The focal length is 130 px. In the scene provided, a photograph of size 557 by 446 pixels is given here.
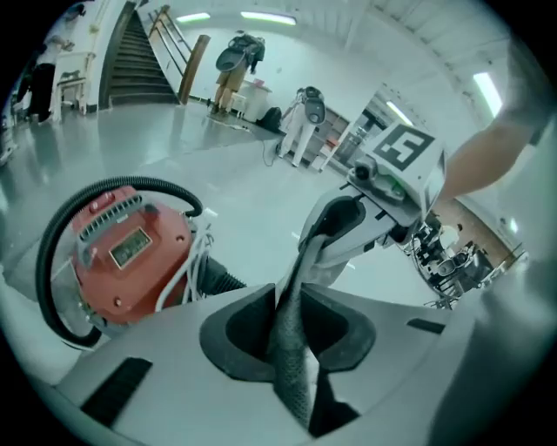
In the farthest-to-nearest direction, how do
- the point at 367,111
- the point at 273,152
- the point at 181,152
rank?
the point at 367,111, the point at 273,152, the point at 181,152

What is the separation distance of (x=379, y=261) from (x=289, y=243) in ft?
4.110

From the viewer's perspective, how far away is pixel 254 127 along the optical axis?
193.6cm

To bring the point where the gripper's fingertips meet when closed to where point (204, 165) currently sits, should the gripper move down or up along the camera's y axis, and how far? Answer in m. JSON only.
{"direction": "up", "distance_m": 0.421}

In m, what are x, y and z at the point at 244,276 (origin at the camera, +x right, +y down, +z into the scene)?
(-0.182, 0.286, 0.636)

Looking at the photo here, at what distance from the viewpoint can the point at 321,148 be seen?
2.242 meters

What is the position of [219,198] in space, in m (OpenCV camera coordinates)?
(-0.451, -0.173, 0.921)

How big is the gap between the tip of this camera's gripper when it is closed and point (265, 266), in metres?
0.659

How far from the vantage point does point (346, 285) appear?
2.952ft

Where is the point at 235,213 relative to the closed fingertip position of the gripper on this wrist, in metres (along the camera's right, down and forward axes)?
(-0.323, -0.106, 0.785)

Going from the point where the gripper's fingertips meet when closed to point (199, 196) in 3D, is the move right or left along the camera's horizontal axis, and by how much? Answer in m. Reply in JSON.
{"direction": "left", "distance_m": 0.564}

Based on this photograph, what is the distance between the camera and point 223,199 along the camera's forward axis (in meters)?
0.928

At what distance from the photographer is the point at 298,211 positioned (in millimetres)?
1309

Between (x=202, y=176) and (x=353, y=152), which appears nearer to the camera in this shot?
(x=202, y=176)

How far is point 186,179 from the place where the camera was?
0.652 m

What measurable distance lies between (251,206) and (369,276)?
1.286 metres

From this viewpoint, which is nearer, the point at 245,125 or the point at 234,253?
the point at 234,253

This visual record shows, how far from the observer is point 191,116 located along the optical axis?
1105 mm

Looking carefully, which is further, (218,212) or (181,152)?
(218,212)

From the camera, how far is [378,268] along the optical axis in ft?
4.078

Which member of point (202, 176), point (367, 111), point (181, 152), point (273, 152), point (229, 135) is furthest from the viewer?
point (367, 111)

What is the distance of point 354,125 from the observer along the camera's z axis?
3.908m

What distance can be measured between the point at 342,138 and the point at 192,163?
9.106 ft

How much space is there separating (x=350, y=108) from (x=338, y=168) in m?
3.059

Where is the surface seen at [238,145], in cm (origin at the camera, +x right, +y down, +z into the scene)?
(-36.0, -64.4, 100.2)

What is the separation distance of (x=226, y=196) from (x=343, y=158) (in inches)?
213.01

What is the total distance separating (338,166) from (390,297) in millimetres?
5159
